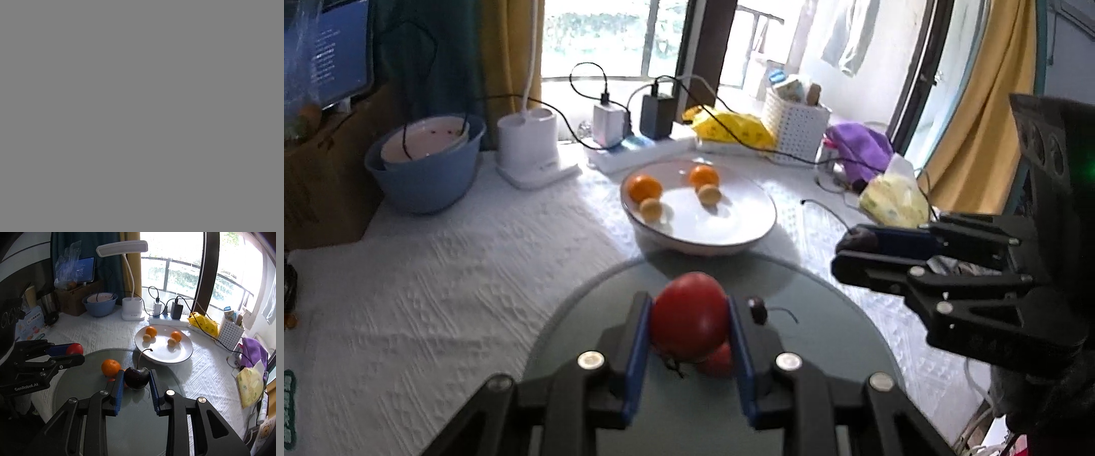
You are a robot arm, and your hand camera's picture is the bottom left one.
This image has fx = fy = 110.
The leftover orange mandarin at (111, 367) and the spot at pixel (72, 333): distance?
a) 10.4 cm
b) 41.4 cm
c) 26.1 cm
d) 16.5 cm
c) 26.1 cm
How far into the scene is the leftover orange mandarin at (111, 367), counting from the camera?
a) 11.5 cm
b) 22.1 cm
b) 22.1 cm
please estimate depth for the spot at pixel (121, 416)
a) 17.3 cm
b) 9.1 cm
a) 17.3 cm
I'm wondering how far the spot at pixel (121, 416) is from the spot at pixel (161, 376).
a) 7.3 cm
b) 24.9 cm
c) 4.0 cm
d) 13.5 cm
d) 13.5 cm
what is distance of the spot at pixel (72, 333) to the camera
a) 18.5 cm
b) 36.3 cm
b) 36.3 cm
